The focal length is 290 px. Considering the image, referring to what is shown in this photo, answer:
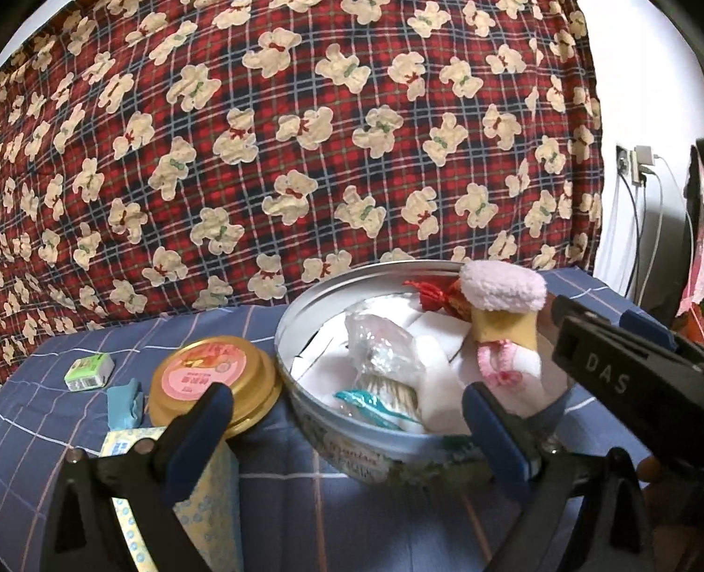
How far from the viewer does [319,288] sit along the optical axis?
304 mm

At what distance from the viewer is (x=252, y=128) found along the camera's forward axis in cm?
31.1

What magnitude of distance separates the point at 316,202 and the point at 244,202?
0.096 metres

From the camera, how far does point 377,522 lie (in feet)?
0.417

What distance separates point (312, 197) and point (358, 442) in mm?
313

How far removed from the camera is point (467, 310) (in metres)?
0.297

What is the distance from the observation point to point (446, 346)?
0.810 ft

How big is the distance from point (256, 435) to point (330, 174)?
0.316 meters

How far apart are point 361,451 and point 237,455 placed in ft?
0.348

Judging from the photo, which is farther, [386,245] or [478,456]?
[386,245]

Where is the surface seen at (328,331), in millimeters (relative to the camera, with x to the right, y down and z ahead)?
(-26, 51, 315)

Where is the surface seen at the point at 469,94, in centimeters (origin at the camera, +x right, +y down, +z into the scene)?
(18.1, -29.8, 34.3)

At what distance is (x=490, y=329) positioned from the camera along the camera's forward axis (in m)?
0.227

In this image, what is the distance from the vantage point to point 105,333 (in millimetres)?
350

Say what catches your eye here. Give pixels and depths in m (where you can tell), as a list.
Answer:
- yellow sponge [504, 328]: 0.219 m
- red teddy-bear quilt [308, 149]: 0.340 m
- clear plastic bag [383, 350]
- round blue metal tin [355, 458]: 0.145 m
- small green-white box [91, 371]
- pink label [191, 373]: 0.193 m

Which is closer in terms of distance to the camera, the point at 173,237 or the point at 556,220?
the point at 173,237

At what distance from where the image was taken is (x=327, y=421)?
5.70 inches

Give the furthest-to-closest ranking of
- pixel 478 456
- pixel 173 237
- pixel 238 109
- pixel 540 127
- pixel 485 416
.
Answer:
1. pixel 540 127
2. pixel 173 237
3. pixel 238 109
4. pixel 478 456
5. pixel 485 416
